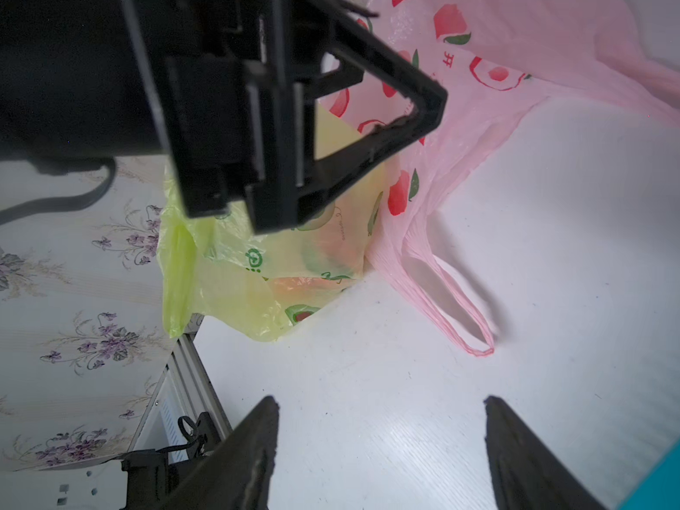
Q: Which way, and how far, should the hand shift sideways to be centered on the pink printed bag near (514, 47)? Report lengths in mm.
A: Roughly 145mm right for the pink printed bag near (514, 47).
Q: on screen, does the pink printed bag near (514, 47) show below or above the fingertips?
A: In the photo, the pink printed bag near (514, 47) is above the fingertips.
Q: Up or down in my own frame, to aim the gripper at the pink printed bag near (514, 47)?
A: For pointing at the pink printed bag near (514, 47), the required vertical shift in gripper coordinates is up.
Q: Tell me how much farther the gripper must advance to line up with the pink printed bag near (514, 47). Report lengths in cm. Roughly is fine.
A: That'd be 31cm.
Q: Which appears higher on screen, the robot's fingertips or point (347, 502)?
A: In the photo, the robot's fingertips appear higher than point (347, 502).
